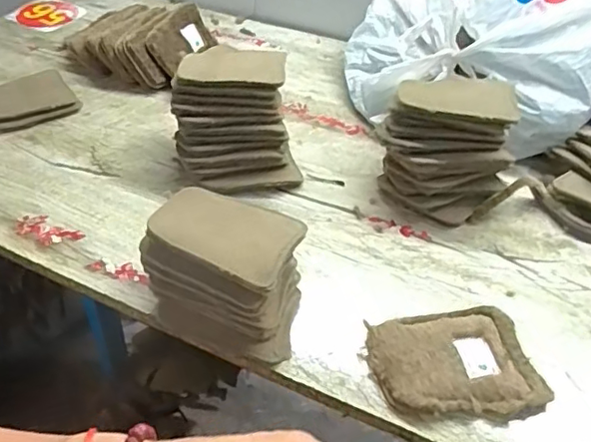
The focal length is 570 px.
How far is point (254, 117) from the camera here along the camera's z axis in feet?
2.00

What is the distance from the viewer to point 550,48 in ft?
2.23

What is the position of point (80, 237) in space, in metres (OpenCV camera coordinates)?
(-0.217, 0.017, 0.561)

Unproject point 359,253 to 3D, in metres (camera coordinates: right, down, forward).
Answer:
(0.063, 0.033, 0.582)

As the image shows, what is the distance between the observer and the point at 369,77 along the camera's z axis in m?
0.76

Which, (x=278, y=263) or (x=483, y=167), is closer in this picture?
(x=278, y=263)

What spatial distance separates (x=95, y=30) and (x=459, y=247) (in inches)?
23.29

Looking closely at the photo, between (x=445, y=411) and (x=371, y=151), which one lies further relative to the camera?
(x=371, y=151)

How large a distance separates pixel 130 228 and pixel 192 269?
0.568 feet

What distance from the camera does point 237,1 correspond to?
1.32 m

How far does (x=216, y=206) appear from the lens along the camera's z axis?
0.48m

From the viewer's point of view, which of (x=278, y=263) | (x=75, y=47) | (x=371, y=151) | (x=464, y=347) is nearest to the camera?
(x=278, y=263)

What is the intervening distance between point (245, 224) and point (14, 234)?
0.854 feet

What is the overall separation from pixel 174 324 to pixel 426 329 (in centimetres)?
21.7

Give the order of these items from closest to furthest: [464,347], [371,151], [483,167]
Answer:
[464,347] < [483,167] < [371,151]

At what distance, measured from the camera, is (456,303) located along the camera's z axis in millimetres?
547

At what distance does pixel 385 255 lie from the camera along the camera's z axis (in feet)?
1.91

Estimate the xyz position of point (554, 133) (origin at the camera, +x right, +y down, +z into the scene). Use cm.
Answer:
(29.9, -10.3, 69.9)

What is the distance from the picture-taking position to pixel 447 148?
0.59 meters

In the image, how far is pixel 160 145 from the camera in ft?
2.26

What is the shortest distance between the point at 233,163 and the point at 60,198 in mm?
195

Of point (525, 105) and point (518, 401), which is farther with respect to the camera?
point (525, 105)

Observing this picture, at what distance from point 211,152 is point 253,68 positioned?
9.9cm
